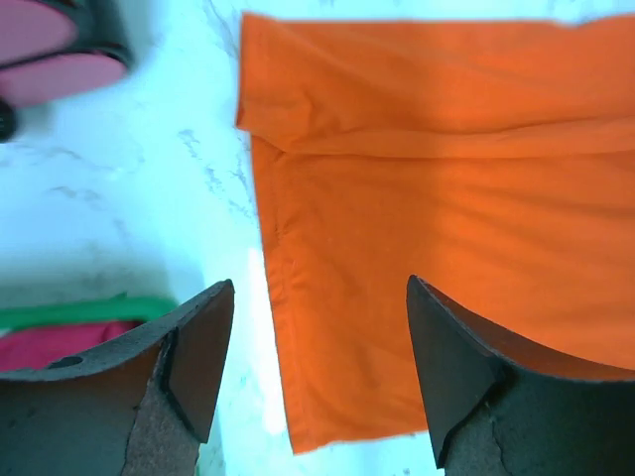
Measured in 3D, the distance from point <552, 218> to point <500, 201> is 45 millimetres.
Of point <552, 218> and point <436, 433>, the lower depth value goes to point <436, 433>.
Judging by eye, point <453, 177> is 301 millimetres from the camera.
Point <326, 405> sits 311 millimetres from the camera.
